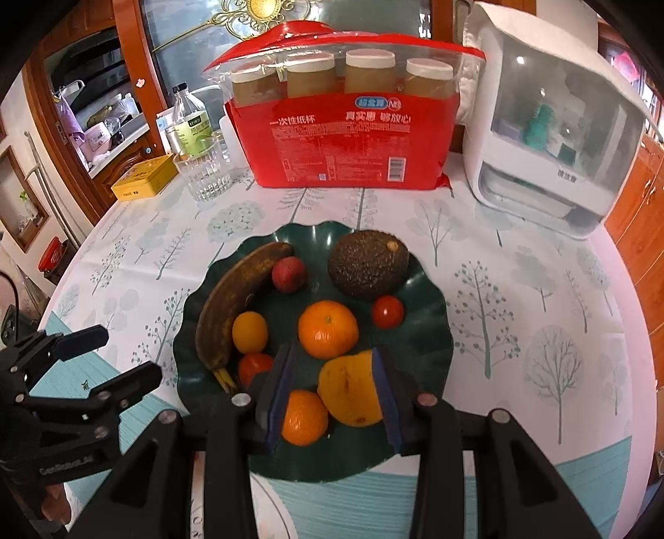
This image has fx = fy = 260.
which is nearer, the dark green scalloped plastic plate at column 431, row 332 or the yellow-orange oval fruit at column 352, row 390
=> yellow-orange oval fruit
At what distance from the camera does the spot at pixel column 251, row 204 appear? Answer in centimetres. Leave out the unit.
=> 34.4
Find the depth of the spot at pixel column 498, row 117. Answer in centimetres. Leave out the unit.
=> 21.6
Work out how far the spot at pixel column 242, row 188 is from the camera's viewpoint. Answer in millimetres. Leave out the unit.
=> 374
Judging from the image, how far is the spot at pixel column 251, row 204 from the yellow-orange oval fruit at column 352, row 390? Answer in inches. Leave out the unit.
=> 11.8
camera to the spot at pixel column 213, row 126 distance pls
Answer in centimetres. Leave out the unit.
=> 41.0
